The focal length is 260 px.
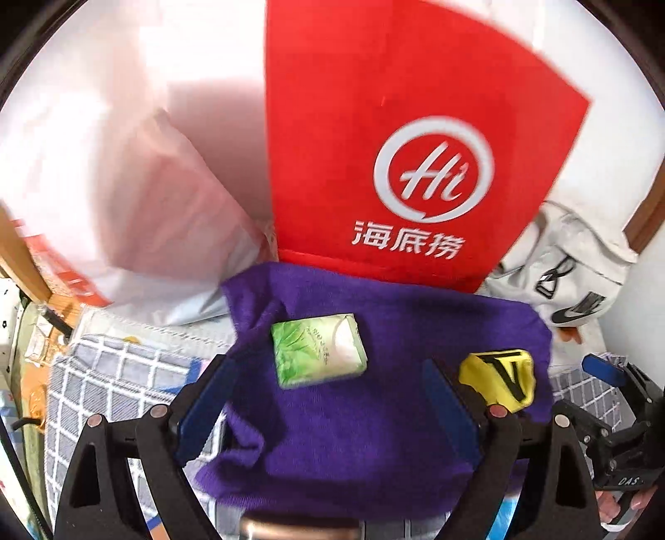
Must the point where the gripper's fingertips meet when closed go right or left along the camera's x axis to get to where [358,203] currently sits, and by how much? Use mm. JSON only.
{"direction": "right", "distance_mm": 22}

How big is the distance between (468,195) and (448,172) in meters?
0.027

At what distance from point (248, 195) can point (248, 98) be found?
0.114 metres

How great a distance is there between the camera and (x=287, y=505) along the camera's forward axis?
0.128 m

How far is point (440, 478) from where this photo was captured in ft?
0.547

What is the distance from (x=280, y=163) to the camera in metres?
0.155

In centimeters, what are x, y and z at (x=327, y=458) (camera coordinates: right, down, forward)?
(-0.1, 14.0, 17.8)

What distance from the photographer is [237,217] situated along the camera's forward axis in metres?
0.204

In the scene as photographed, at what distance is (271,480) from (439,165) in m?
0.261

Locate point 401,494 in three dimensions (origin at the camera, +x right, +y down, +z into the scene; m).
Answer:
(0.062, 0.173, 0.156)

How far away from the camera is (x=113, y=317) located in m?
0.215

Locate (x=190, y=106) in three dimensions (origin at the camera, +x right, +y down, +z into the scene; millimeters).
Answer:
(-145, -193, 190)

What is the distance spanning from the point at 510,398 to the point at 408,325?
141mm

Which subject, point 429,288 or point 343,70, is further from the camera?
point 429,288

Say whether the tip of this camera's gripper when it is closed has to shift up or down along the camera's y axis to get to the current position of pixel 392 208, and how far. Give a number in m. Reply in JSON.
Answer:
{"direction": "up", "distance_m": 0.093}

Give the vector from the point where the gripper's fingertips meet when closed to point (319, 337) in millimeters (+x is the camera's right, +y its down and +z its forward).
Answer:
(-7, 6, 83)

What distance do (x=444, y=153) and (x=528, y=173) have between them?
7.4cm

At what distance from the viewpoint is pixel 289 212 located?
192 millimetres

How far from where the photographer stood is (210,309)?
0.214m

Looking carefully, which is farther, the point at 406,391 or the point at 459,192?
the point at 406,391

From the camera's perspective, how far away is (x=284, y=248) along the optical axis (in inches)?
9.09

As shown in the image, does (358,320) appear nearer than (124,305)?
No

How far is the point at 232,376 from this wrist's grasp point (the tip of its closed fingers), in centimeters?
5.1

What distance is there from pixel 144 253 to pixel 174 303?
7.3 cm

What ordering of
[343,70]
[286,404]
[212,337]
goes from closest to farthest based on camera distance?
[343,70] < [286,404] < [212,337]

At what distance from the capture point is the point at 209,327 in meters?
0.234

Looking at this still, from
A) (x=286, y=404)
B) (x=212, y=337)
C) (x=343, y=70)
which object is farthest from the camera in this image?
(x=212, y=337)
